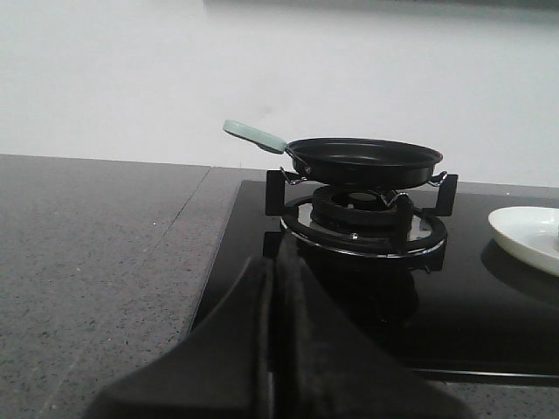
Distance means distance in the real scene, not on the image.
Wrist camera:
How far is the point at <182, 113> located from the point at <415, 339>? About 556 millimeters
Which of these two is further from the camera: the point at <40, 259>, the point at <88, 300>? The point at <40, 259>
How much distance separates the camera from the point at <165, 108>? About 719 millimeters
the depth at the point at <435, 346>? About 275 millimeters
What's the depth to the point at <182, 113>? About 722 millimeters
How far away from the viewer does the point at <415, 339> sit? About 282 millimeters
Would you say the point at <502, 158> lies more than 2000 millimeters from where the camera is? Nope
